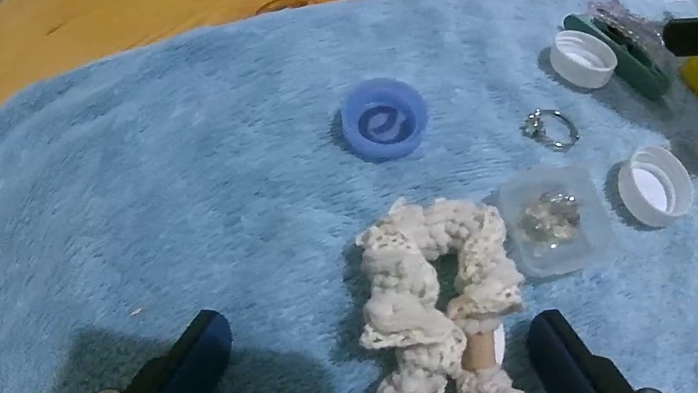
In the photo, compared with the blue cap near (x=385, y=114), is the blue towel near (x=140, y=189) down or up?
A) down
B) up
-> A
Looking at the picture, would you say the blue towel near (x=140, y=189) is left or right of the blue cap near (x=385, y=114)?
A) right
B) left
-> B
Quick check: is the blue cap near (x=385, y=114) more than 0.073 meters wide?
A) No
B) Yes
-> A
